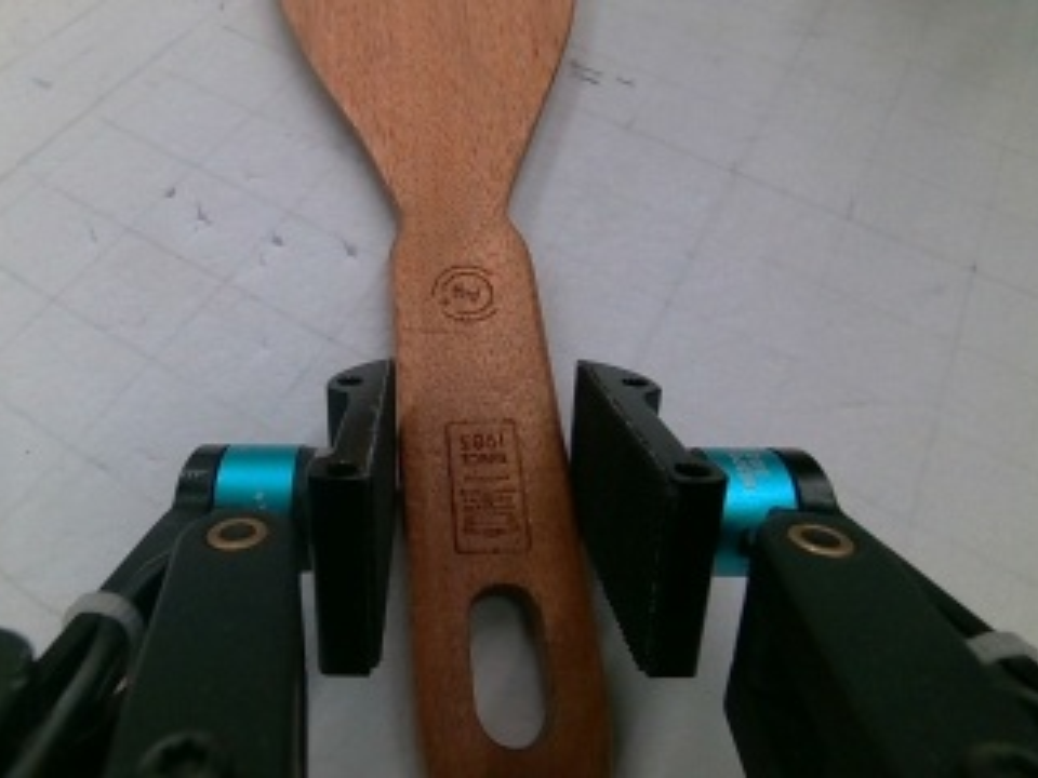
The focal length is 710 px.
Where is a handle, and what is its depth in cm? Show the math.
Pixel: (488, 494)
Opposite edges: (406, 505), (568, 490)
Size in pixels = √((568 - 406)² + (505 - 490)²) = 163 px
Real size ≈ 2.1 cm
Distance = focal length · real size / size in pixels = 710 · 2.1 / 163 = 9.1 cm
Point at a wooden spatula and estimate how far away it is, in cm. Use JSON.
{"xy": [436, 69], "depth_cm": 14.3}
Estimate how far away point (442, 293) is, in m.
0.107
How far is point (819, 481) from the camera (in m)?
0.076
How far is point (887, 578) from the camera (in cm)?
6.1
